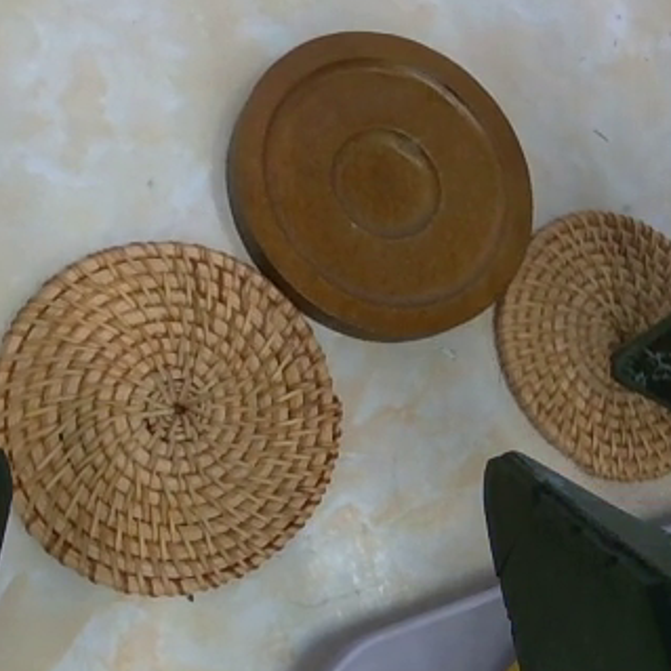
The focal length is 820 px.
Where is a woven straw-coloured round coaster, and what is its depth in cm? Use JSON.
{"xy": [163, 407], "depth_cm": 24.8}
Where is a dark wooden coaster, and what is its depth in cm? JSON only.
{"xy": [379, 177], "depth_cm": 27.9}
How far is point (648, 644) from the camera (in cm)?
8.8
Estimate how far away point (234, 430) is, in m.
0.25
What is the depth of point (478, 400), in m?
0.28
